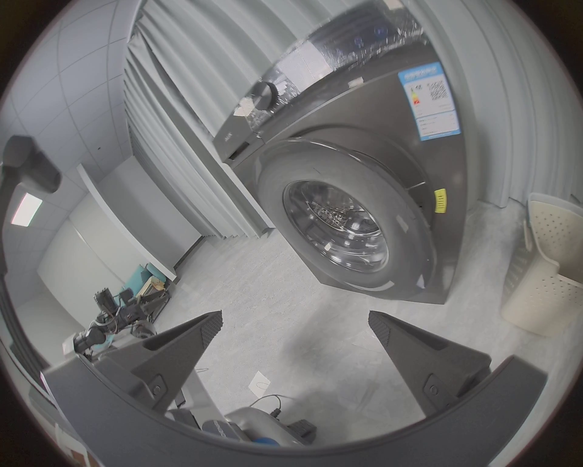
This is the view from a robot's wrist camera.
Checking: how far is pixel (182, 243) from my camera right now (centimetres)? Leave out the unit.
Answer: 308.3
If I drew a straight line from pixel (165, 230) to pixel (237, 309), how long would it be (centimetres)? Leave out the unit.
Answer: 291.7
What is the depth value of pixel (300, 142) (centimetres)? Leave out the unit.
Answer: 20.5
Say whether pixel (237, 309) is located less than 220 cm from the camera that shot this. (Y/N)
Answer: Y
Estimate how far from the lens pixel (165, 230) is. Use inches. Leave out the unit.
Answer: 110.8
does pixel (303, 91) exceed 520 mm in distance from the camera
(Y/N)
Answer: N
